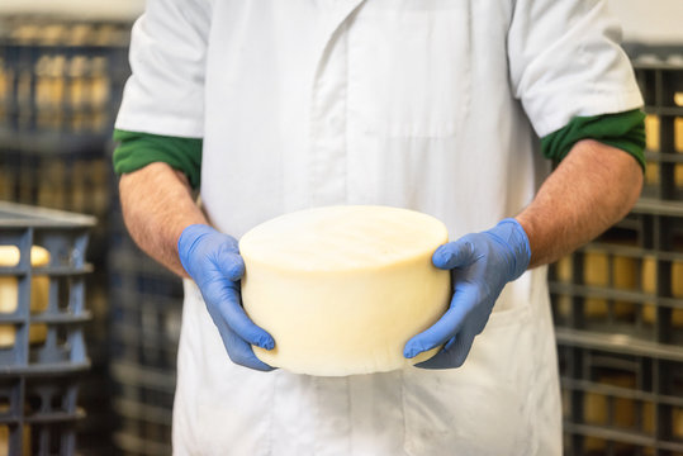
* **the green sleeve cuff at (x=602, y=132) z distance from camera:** 1.728 m
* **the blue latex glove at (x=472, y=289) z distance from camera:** 1.548 m
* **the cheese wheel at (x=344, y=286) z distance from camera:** 1.481 m
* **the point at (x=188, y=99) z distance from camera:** 1.858 m
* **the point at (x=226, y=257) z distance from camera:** 1.560 m
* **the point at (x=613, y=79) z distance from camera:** 1.729 m
